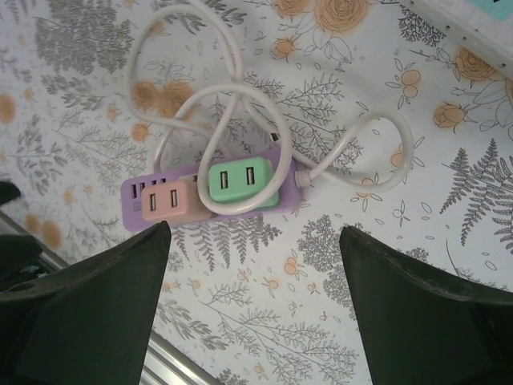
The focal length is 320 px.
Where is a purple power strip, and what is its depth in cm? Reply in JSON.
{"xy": [134, 222], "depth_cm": 28.1}
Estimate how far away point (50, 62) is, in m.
0.379
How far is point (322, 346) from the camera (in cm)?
28.9
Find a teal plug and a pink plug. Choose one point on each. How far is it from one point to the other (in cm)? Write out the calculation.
Teal plug: at (236, 180), depth ≈ 20.6 cm
Pink plug: at (173, 202), depth ≈ 21.8 cm
Gap across the image ≈ 4.6 cm
Depth gap = 21.8 − 20.6 = 1.2 cm
Straight-line distance = √(gap across the image² + depth gap²) = √(4.6² + 1.2²) = 4.8 cm
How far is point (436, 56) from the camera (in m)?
0.224
